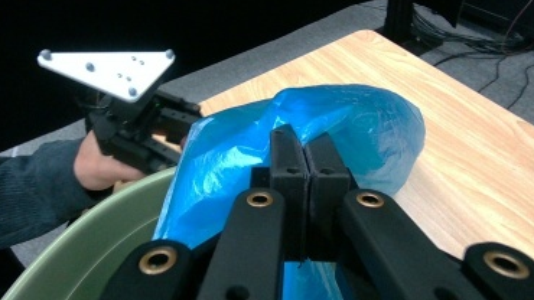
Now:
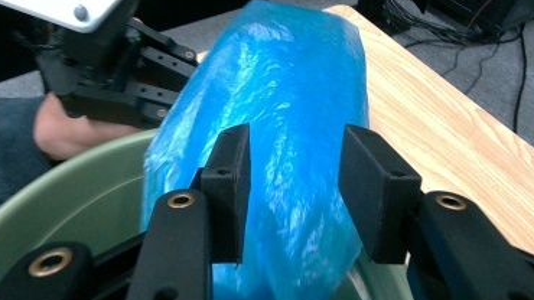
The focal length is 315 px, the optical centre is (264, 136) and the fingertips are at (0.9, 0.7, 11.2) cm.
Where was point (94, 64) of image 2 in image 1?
[129, 119]
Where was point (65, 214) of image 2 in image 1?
[108, 245]
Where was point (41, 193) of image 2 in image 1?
[88, 226]
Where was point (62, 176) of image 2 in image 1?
[107, 209]
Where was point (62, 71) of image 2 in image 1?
[106, 124]
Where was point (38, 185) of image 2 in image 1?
[88, 216]
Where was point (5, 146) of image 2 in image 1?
[52, 179]
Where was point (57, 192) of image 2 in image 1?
[102, 224]
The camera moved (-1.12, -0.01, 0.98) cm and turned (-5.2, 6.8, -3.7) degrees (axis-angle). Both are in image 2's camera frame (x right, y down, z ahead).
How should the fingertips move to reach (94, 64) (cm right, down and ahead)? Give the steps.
In image 1: (129, 119)
Lens distortion: small, but there's too little parallax to triangulate reliably
Estimated depth ≈ 17.4 cm
Right of the camera = (x - centre x) * depth / focal length = (94 - 264) * 17.4 / 315 = -9.4 cm
Down from the camera = (y - centre y) * depth / focal length = (64 - 136) * 17.4 / 315 = -4.0 cm
From the fingertips = (right, down, depth) - fingertips = (-9.4, -4.0, 17.4) - (0.9, 0.7, 11.2) = (-10.3, -4.7, 6.2) cm
Between the fingers? no
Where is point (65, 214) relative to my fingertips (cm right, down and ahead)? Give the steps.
In image 1: (108, 245)
Lens distortion: small
Without the rotation = (108, 245) rotated by (5.2, -6.8, 3.7) degrees = (57, 208)
Disparity in x = 57 - 65 = -8 px, too small to triangulate
Estimated depth ≈ 18.6 cm
Right of the camera = (x - centre x) * depth / focal length = (65 - 264) * 18.6 / 315 = -11.8 cm
Down from the camera = (y - centre y) * depth / focal length = (214 - 136) * 18.6 / 315 = 4.6 cm
From the fingertips = (right, down, depth) - fingertips = (-11.8, 4.6, 18.6) - (0.9, 0.7, 11.2) = (-12.7, 3.9, 7.4) cm
Between the fingers? no
